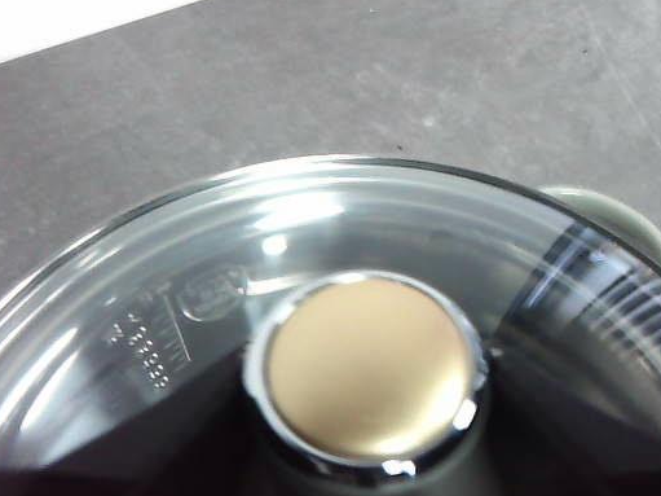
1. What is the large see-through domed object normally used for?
Covering a pot or pan
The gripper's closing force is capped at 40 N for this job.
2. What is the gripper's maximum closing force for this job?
40 N
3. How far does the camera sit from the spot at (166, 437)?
0.089 metres
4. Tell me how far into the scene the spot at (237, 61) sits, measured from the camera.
0.519 metres
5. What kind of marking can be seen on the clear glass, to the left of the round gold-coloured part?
Raised embossed characters and a logo
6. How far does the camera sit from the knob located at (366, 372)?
0.099 metres
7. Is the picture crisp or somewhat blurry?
Somewhat blurry
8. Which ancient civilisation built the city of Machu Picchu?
The Inca civilisation built Machu Picchu.
